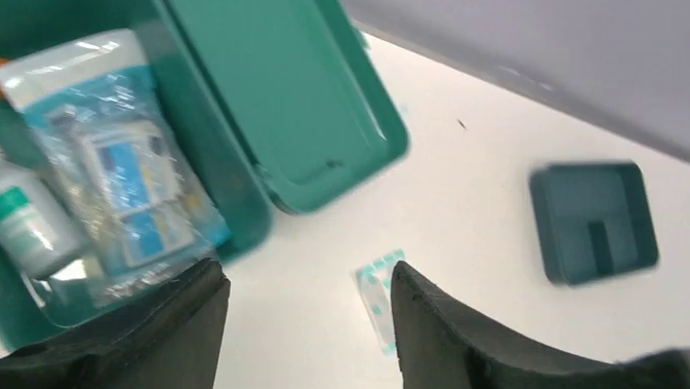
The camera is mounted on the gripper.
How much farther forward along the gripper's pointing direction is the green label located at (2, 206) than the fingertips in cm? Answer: 9.8
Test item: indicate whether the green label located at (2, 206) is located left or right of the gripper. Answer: left
